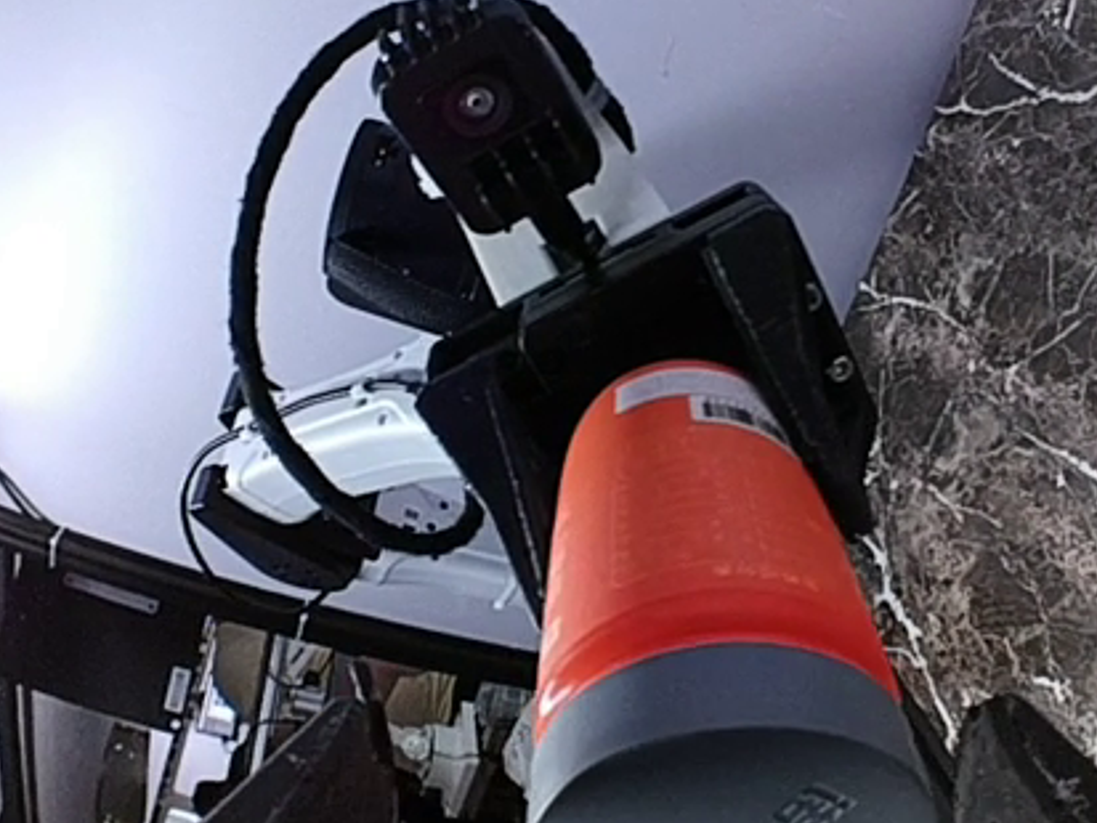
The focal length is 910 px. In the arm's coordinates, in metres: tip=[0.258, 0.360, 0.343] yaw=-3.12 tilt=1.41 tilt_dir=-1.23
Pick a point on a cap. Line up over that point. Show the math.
Cap: pixel (737, 819)
Going straight down, the gripper lands at: (674, 750)
Gap right in the image ≈ -0.003 m
Gap up in the image ≈ -0.007 m
Image right, in the arm's axes = (cos(yaw), sin(yaw)) = (cos(-3.12), sin(-3.12)) = (-1.000, -0.022)
Image up, in the arm's axes = (-sin(yaw), cos(yaw)) = (0.022, -1.000)
Move = gap right × image right + gap up × image up = -0.003 × (-1.000, -0.022) + (-0.007) × (0.022, -1.000) = (0.003, 0.007) m
New position = tip + move = (0.258, 0.360) + (0.003, 0.007) = (0.261, 0.367) m
Length of the move = √(0.003² + 0.007²) = 0.008 m
Lined up before moving (within 0.02 m)? 0.008 < 0.02, so yes
